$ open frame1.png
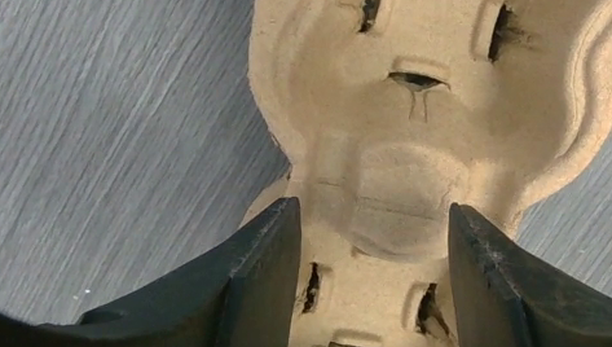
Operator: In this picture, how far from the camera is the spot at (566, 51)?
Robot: ~5.9 inches.
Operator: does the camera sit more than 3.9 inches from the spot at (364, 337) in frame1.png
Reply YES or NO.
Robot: YES.
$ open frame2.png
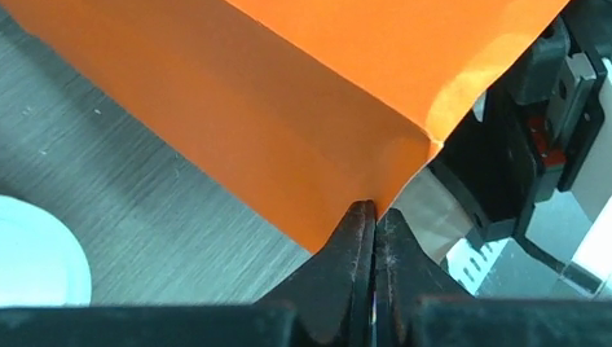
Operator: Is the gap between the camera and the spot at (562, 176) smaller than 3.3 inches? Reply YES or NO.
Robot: NO.
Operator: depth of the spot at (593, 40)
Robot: ~6.1 inches.
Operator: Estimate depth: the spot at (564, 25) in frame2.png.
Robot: ~6.2 inches.
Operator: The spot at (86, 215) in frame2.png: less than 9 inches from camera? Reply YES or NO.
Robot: NO.
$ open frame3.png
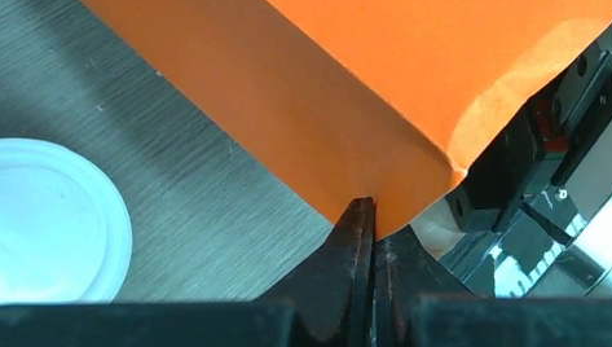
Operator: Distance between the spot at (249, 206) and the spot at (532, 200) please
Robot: ~7.3 inches.
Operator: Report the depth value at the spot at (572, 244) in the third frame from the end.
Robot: ~9.7 inches.
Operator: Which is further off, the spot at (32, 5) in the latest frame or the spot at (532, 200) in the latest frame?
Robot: The spot at (32, 5) in the latest frame.
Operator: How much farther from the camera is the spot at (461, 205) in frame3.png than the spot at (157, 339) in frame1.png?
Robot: 5.7 inches.
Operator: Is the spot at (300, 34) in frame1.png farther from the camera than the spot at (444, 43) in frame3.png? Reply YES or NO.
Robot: YES.
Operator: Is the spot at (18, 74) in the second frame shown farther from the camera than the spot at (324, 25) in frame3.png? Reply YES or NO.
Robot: YES.
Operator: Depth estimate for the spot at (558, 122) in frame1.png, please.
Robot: ~6.1 inches.
